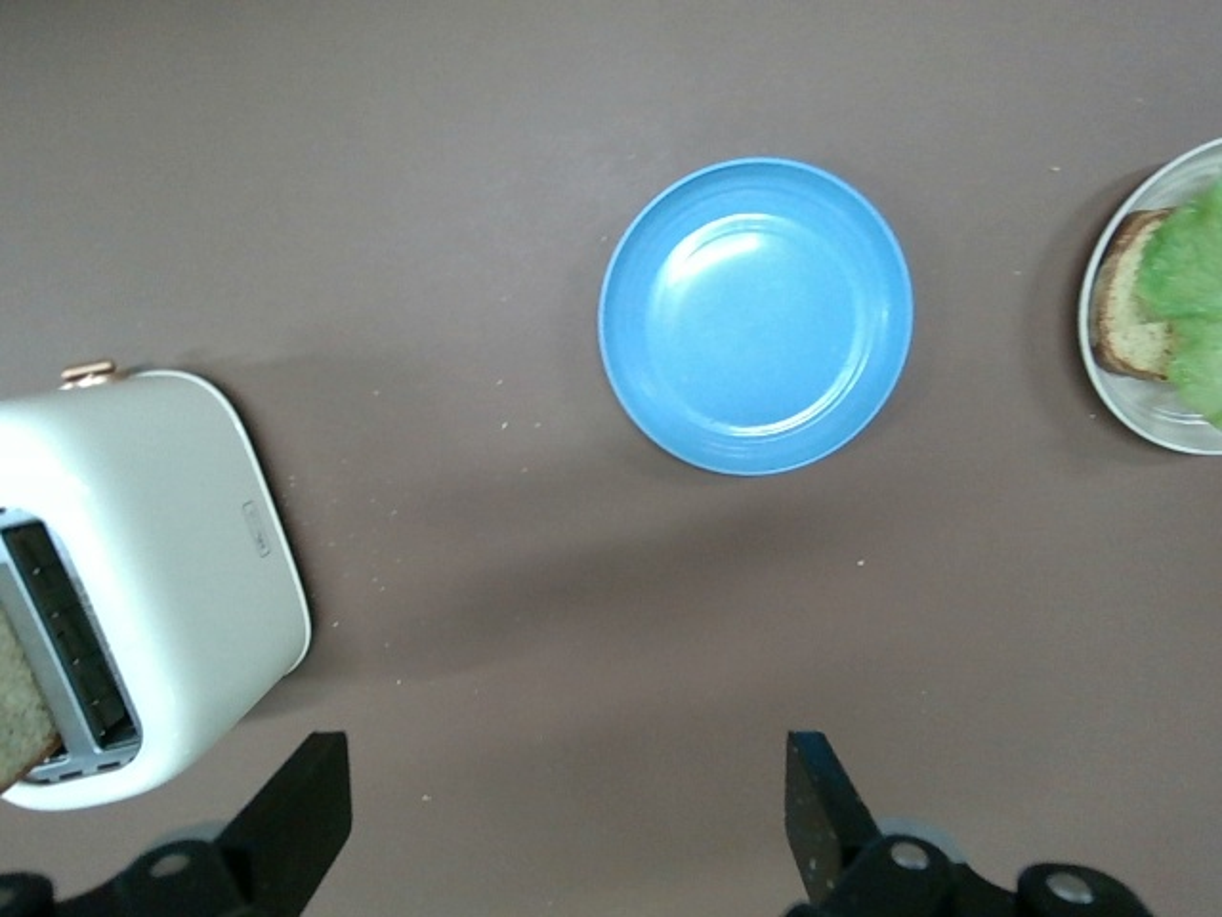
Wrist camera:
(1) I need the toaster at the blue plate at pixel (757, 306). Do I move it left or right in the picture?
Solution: Right
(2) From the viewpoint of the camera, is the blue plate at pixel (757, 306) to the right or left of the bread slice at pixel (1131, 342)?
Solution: Left
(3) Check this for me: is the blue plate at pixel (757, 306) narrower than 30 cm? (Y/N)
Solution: Y
